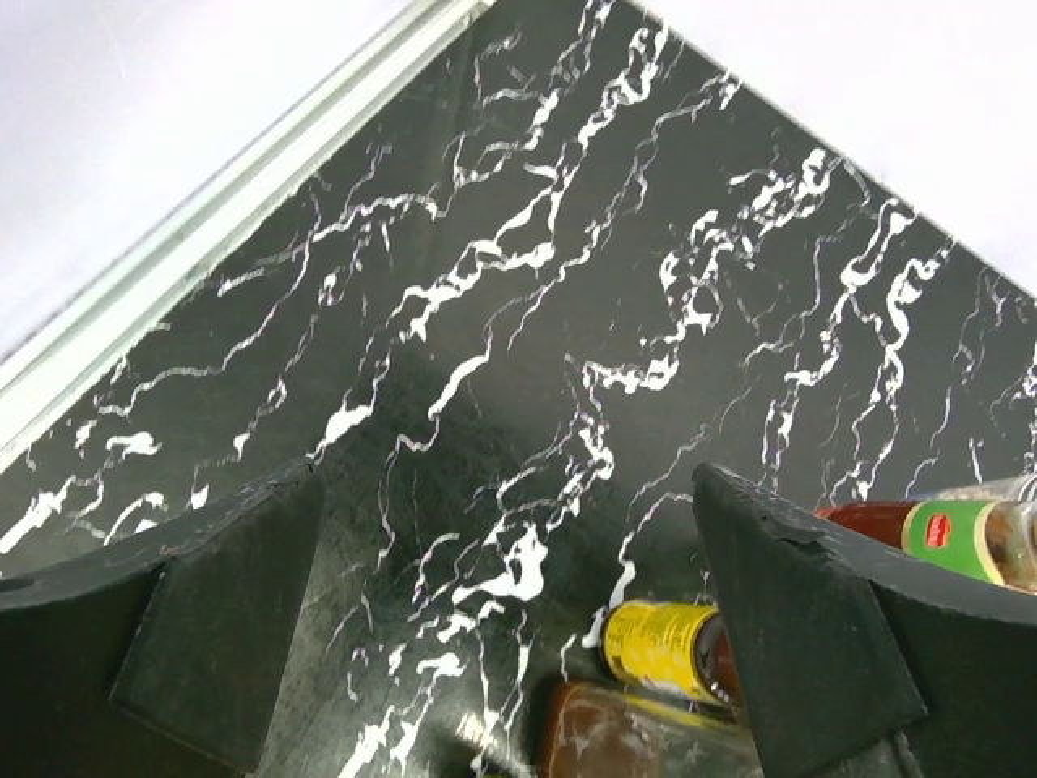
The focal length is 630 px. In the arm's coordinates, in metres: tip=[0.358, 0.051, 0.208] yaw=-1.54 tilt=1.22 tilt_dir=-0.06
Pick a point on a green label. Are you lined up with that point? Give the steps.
Green label: at (945, 530)
Going straight down, the gripper lands at: (424, 555)
Gap right in the image ~ 0.183 m
Gap up in the image ~ 0.000 m
Image right, in the arm's axes = (cos(yaw), sin(yaw)) = (cos(-1.54), sin(-1.54)) = (0.031, -1.000)
Image up, in the arm's axes = (-sin(yaw), cos(yaw)) = (1.000, 0.031)
Move = gap right * image right + gap up * image up = 0.183 * (0.031, -1.000) + 0.000 * (1.000, 0.031) = (0.006, -0.183) m
Goal = tip + move = (0.358, 0.051) + (0.006, -0.183) = (0.364, -0.132) m
Length of the move = sqrt(0.006**2 + (-0.183)**2) = 0.183 m
Lined up (within 0.02 m)? 0.183 >= 0.02, so no
